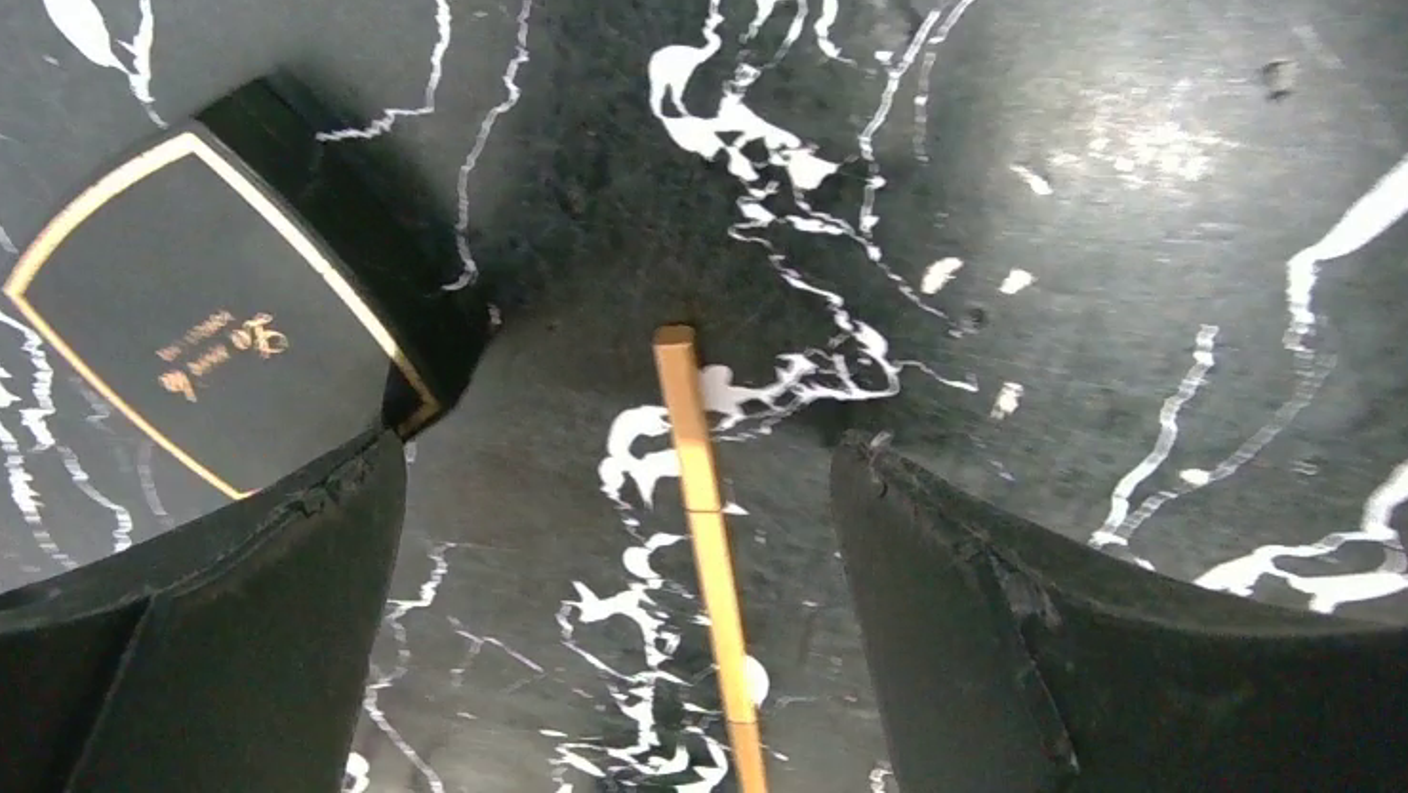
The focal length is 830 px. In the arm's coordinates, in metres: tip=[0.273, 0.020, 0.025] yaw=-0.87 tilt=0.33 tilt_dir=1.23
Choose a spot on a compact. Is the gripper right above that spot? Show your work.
Compact: pixel (237, 286)
Where the gripper would land: (626, 404)
Gap right in the image ≈ -0.061 m
Gap up in the image ≈ 0.030 m
Image right, in the arm's axes = (cos(yaw), sin(yaw)) = (cos(-0.87), sin(-0.87)) = (0.645, -0.764)
Image up, in the arm's axes = (-sin(yaw), cos(yaw)) = (0.764, 0.645)
Move = gap right × image right + gap up × image up = -0.061 × (0.645, -0.764) + 0.030 × (0.764, 0.645) = (-0.016, 0.066) m
Target = tip + move = (0.273, 0.020) + (-0.016, 0.066) = (0.257, 0.086) m
Length of the move = √((-0.016)² + 0.066²) = 0.068 m
Lined up (within 0.02 m)? 0.068 ≥ 0.02, so no
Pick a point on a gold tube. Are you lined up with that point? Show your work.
Gold tube: pixel (675, 336)
Where the gripper would land: (626, 404)
Gap right in the image ≈ 0.009 m
Gap up in the image ≈ 0.019 m
Image right, in the arm's axes = (cos(yaw), sin(yaw)) = (cos(-0.87), sin(-0.87)) = (0.645, -0.764)
Image up, in the arm's axes = (-sin(yaw), cos(yaw)) = (0.764, 0.645)
Move = gap right × image right + gap up × image up = 0.009 × (0.645, -0.764) + 0.019 × (0.764, 0.645) = (0.020, 0.005) m
Target = tip + move = (0.273, 0.020) + (0.020, 0.005) = (0.293, 0.025) m
Length of the move = √(0.020² + 0.005²) = 0.021 m
Lined up (within 0.02 m)? 0.021 ≥ 0.02, so no
